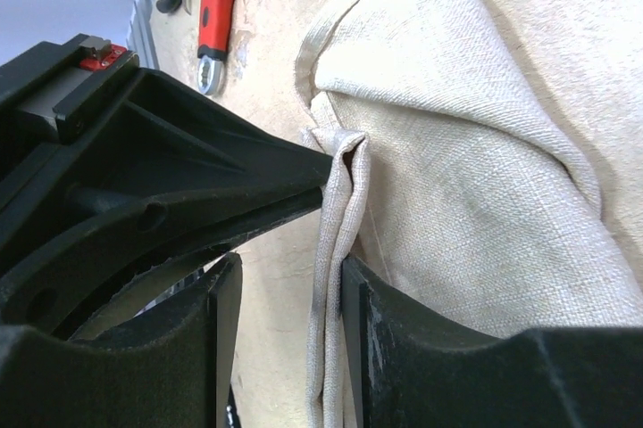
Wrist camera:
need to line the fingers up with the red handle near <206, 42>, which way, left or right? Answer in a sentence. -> Horizontally, the red handle near <206, 42> is offset from the gripper to the left.
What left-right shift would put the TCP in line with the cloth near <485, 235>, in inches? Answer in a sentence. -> The arm's lateral step to align the jaws with the cloth near <485, 235> is 2.6 inches right.
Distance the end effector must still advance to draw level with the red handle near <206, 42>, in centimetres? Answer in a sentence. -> Ignoring sideways offset, the red handle near <206, 42> is ahead of the fingertips along the approach axis by 20.9 centimetres.
